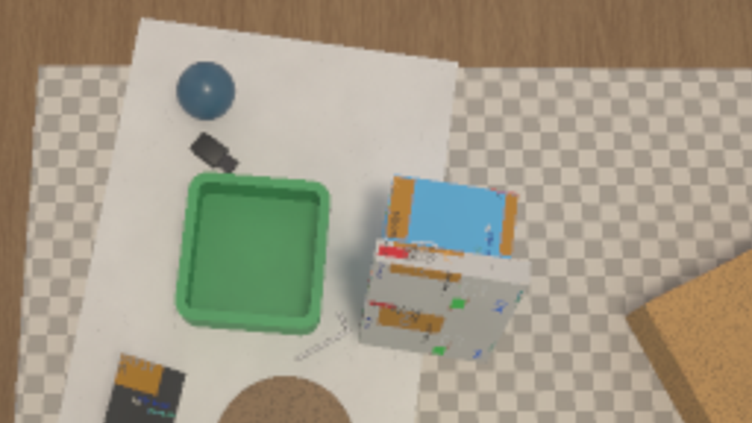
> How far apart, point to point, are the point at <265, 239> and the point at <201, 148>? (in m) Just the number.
0.084
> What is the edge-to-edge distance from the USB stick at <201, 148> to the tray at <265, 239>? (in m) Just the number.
0.008
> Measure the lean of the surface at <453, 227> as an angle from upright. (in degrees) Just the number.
90
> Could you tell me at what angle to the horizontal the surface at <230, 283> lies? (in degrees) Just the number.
0
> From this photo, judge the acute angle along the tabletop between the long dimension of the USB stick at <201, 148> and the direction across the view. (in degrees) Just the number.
37
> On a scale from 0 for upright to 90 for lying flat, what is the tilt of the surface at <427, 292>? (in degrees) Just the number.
11
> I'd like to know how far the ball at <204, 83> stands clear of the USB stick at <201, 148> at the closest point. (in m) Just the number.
0.009
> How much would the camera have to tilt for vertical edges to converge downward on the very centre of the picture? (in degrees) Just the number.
16
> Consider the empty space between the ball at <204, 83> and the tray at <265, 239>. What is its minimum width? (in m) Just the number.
0.044
